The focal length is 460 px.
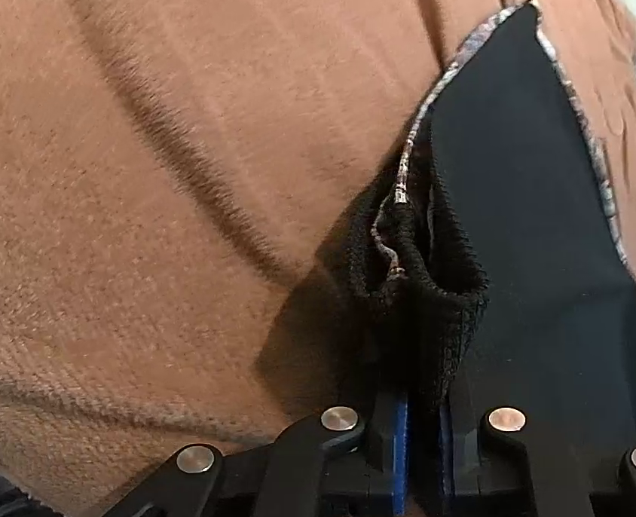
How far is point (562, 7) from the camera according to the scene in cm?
41.9

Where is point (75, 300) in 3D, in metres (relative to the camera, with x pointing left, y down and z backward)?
(0.052, 0.010, -0.089)

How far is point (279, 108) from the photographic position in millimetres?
136

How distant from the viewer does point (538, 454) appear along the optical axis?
0.221 ft

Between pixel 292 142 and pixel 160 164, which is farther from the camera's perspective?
pixel 292 142

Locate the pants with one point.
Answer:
(435,286)

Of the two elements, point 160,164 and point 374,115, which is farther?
point 374,115

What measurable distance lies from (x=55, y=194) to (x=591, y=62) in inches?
23.06

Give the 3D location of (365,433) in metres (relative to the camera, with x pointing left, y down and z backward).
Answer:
(-0.008, 0.033, -0.083)

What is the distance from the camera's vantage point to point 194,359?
108 mm

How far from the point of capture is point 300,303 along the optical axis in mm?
132

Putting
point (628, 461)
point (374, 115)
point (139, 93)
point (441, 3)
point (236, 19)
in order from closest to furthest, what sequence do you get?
1. point (628, 461)
2. point (139, 93)
3. point (236, 19)
4. point (374, 115)
5. point (441, 3)

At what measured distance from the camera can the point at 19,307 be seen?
0.265 feet

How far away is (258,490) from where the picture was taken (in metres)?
0.068

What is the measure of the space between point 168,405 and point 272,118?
0.084m

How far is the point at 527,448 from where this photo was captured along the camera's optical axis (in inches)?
2.73

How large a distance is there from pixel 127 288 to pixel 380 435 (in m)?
0.062

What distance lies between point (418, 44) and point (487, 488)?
193mm
